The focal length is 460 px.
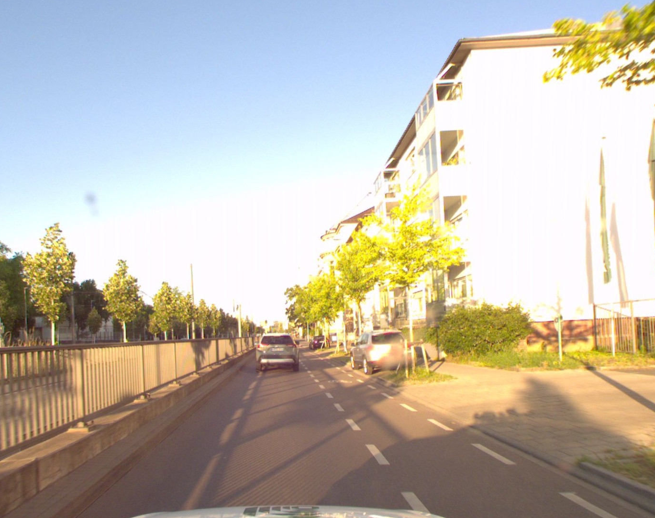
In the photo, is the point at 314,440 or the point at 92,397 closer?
the point at 92,397

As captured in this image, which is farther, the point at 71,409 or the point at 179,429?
the point at 179,429

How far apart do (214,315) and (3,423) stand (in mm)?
65113

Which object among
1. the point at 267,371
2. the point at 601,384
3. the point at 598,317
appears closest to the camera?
the point at 601,384

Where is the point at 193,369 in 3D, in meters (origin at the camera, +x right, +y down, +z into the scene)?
(-3.66, 2.92, 11.92)

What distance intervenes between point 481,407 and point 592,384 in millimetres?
3357

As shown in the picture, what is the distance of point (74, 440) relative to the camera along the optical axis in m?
4.45

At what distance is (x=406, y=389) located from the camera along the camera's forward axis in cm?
1241

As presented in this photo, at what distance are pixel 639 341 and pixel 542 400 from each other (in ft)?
47.1

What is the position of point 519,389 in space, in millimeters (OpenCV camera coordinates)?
(4285, 2948, 10775)

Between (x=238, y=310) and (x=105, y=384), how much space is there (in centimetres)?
2259

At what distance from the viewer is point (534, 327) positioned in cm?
1815

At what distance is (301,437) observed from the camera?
669cm

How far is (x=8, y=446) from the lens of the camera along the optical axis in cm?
352

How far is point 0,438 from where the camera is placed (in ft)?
11.3

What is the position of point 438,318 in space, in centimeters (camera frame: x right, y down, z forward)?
(465, 260, 2064)

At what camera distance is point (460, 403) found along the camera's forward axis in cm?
973

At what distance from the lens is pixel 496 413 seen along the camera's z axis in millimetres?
8384

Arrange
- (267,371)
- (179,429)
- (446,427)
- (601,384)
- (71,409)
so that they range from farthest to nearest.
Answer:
(267,371) > (601,384) > (446,427) > (179,429) > (71,409)

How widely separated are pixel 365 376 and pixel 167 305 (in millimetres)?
24958

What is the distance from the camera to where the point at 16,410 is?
372 cm

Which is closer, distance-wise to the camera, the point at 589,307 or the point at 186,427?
the point at 186,427

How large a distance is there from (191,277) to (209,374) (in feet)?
132
